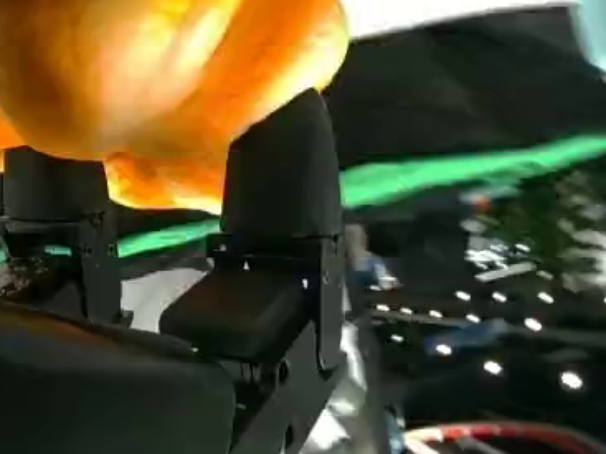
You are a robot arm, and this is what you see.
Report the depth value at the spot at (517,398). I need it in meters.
4.407m from the camera.

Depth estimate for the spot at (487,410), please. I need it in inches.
The camera is 174.6in from the spot at (487,410).

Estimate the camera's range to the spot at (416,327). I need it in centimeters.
Roughly 463.7cm.

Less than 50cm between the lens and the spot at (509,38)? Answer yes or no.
no

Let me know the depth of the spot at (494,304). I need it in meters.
4.570m.

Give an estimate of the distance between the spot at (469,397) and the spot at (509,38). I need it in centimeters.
392.8cm

